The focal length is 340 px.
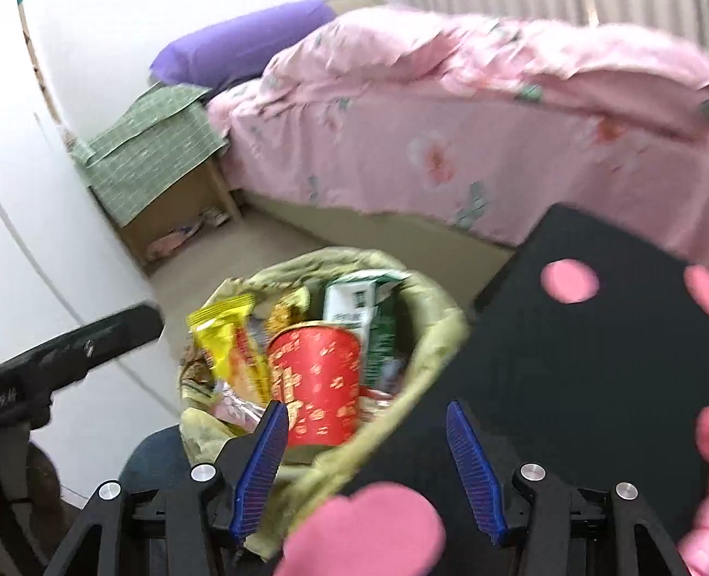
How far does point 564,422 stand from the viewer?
0.147 m

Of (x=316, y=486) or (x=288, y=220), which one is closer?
(x=316, y=486)

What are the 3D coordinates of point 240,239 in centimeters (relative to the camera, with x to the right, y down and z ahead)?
(-54.3, -23.7, 154.7)

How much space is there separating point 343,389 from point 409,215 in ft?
1.852

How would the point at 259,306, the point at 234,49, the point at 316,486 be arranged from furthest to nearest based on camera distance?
the point at 234,49
the point at 259,306
the point at 316,486

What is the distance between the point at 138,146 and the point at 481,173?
4.598ft

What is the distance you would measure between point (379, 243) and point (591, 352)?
0.755 meters

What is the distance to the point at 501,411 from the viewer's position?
16.1 cm

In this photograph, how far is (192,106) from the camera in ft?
3.996

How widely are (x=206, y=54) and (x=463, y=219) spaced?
166.6cm

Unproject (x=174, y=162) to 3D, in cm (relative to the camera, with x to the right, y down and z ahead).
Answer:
(-81.8, -59.0, 131.3)

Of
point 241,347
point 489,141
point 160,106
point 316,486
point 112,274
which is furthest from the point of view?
point 160,106

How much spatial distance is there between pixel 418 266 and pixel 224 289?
1.928ft

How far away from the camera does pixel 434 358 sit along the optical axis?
0.208 m

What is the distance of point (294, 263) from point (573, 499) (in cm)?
30.0

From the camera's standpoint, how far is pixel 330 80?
661 mm

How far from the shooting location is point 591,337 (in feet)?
0.586

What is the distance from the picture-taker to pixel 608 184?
33.5 cm

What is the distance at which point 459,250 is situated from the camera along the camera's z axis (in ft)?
2.185

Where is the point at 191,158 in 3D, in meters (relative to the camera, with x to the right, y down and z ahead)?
(-0.747, -0.610, 1.348)

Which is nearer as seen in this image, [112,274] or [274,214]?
[112,274]

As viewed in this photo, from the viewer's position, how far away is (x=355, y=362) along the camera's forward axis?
0.247 metres

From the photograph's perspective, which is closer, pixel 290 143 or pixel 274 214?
pixel 290 143
